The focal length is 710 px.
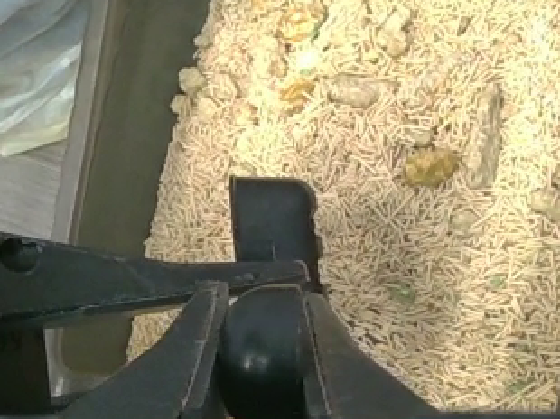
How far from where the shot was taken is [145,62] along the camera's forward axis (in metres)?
0.359

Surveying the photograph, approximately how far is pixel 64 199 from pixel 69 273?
0.565ft

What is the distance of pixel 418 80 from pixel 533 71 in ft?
0.166

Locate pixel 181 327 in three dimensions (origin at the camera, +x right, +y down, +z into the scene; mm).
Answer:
(-16, 20, 118)

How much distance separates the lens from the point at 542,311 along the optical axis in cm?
30.3

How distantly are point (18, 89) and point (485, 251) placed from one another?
0.256 m

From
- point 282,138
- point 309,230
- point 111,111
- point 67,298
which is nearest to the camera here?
point 67,298

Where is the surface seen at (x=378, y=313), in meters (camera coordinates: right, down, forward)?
(0.046, 0.048, 0.331)

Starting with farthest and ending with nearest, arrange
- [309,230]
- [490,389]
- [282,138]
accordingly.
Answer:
[282,138]
[490,389]
[309,230]

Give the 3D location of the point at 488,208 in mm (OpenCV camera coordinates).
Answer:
(91, 0, 311)

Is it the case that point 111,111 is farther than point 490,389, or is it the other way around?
point 111,111

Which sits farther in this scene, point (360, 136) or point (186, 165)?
point (186, 165)

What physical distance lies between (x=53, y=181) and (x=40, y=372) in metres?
0.266

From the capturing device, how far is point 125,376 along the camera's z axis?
0.311ft

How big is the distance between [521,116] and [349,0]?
0.343 feet

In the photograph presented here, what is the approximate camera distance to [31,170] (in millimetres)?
443

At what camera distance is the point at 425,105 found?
12.79 inches

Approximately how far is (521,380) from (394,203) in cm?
9.5

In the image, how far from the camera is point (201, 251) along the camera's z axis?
1.202 ft

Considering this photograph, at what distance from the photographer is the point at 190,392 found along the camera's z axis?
89 mm

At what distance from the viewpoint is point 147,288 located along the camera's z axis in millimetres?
167

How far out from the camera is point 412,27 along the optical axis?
1.134ft

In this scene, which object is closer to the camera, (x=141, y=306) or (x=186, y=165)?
(x=141, y=306)
